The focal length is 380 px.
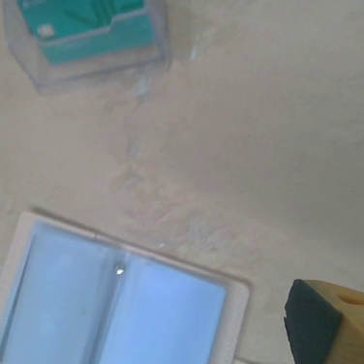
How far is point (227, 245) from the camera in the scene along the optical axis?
0.24 m

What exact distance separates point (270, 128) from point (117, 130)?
102mm

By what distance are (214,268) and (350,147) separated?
0.11 metres

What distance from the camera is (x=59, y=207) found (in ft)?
0.87

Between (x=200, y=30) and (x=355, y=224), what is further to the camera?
(x=200, y=30)

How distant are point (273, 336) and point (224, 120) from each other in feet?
0.43

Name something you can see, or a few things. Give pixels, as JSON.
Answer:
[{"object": "clear plastic tray", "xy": [103, 61]}]

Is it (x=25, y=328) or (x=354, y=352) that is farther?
(x=25, y=328)

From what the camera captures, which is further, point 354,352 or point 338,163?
point 338,163

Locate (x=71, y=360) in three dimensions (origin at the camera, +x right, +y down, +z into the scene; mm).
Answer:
(-70, 113, 240)

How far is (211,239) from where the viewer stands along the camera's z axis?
239 mm

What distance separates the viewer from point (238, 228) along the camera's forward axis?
23.8 cm

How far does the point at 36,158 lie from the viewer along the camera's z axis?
0.28m

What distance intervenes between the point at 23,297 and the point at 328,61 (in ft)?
0.82

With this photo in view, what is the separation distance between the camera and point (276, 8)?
10.18 inches

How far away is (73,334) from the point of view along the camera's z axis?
0.24 meters

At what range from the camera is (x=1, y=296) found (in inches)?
10.16

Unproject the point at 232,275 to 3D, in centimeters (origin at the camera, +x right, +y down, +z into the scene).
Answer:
(2.9, 5.5, 23.4)
